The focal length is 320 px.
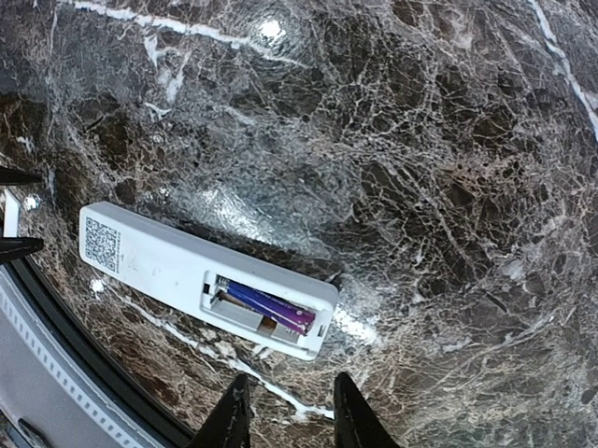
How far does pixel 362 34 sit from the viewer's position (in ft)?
0.40

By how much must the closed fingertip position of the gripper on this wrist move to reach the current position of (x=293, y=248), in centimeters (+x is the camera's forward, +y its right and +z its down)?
(5.9, 0.1, -4.0)

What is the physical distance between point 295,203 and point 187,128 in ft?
0.22

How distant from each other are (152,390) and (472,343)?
22.3cm

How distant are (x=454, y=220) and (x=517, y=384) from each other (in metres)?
0.12

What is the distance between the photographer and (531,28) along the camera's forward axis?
9.9 centimetres

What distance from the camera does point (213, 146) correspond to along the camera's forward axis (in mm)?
149

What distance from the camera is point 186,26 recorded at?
137 millimetres

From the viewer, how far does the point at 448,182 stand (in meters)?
0.13

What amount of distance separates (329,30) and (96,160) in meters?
0.15

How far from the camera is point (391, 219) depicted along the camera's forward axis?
138mm

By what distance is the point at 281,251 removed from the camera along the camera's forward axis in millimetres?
154

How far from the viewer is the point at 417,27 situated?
11.4 centimetres

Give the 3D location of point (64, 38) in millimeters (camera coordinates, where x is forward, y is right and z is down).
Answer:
(156, -155, -128)

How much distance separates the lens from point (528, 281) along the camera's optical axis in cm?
12.8

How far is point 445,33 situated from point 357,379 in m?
0.18

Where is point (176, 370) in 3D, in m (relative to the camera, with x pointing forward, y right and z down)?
(0.195, -0.078, 0.100)

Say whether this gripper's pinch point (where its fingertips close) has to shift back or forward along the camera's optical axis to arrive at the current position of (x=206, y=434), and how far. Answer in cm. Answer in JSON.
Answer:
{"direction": "back", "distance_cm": 3.4}

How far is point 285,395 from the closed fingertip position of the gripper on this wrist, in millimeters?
99

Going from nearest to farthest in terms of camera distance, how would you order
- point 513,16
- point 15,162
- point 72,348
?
1. point 513,16
2. point 15,162
3. point 72,348

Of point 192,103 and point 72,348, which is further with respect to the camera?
point 72,348

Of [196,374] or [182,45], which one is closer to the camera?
[182,45]

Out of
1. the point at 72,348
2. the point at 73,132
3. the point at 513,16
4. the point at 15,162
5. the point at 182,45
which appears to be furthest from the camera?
the point at 72,348

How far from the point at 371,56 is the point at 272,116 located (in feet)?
0.17

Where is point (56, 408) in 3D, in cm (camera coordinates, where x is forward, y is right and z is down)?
(27.3, -28.5, 22.4)

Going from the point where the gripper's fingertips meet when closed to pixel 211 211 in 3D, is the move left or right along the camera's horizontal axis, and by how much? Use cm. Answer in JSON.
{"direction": "left", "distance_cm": 4.0}
